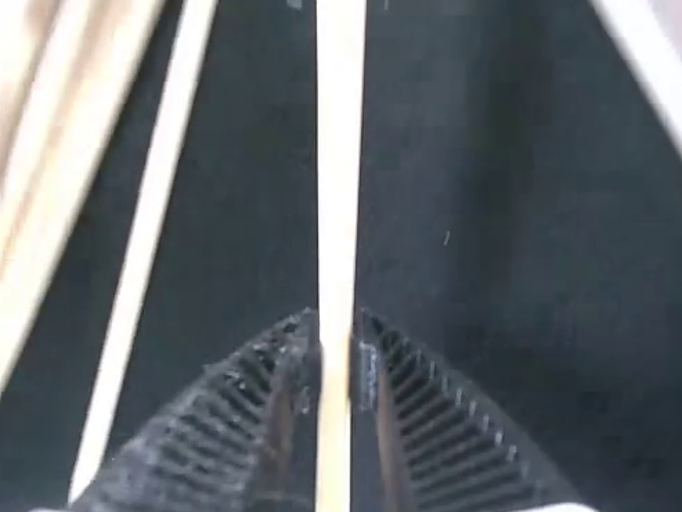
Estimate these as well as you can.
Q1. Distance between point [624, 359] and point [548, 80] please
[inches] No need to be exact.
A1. approximately 3 inches

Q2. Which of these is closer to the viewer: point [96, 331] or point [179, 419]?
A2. point [179, 419]

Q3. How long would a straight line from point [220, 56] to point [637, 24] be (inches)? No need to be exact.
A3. approximately 4 inches

